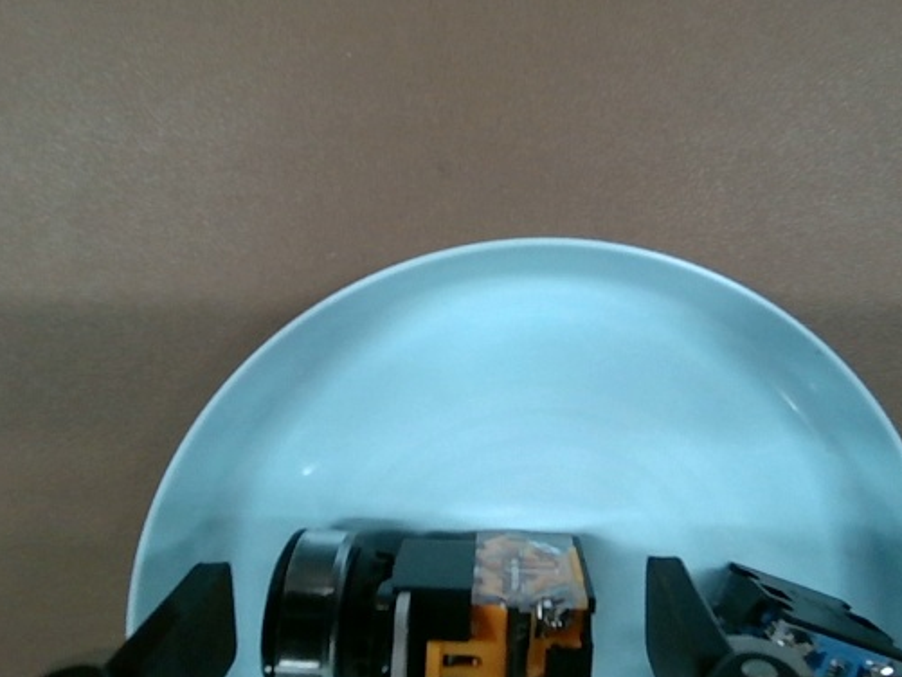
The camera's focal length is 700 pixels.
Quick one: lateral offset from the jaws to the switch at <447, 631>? Right 0.2 cm.
